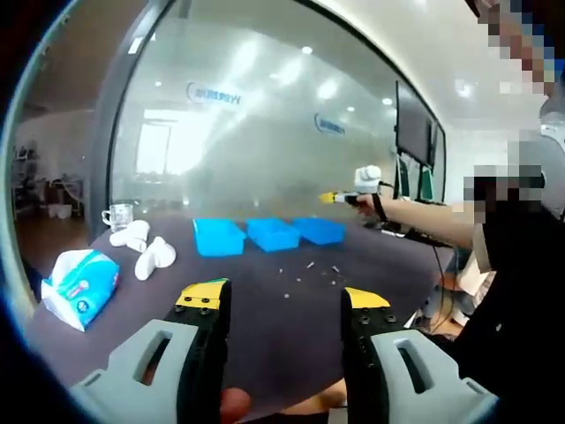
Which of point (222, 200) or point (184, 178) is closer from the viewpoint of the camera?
point (184, 178)

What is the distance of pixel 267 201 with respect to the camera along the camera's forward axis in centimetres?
85.2

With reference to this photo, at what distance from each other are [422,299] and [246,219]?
28.37 inches

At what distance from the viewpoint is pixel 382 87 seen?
1206mm

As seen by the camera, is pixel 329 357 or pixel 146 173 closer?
pixel 329 357

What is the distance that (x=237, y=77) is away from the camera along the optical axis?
26.14 inches

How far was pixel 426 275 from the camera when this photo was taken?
0.36 metres

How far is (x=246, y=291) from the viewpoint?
289 mm

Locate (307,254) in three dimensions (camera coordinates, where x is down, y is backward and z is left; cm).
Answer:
(13.2, -48.9, -5.3)

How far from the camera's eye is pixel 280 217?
0.90 m

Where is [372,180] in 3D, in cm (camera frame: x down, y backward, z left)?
(-6.7, -46.4, -22.9)

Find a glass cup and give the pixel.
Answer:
(118, 215)

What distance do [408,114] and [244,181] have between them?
93.2 centimetres

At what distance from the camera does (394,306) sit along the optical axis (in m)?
0.25

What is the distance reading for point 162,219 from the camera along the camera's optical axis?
2.041 ft

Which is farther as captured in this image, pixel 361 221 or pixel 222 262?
pixel 361 221

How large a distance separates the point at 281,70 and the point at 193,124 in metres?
0.51

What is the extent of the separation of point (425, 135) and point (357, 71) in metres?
0.66

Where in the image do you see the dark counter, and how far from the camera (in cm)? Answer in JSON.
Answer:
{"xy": [265, 349], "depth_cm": 16.9}

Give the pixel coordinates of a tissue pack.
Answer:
[80,284]
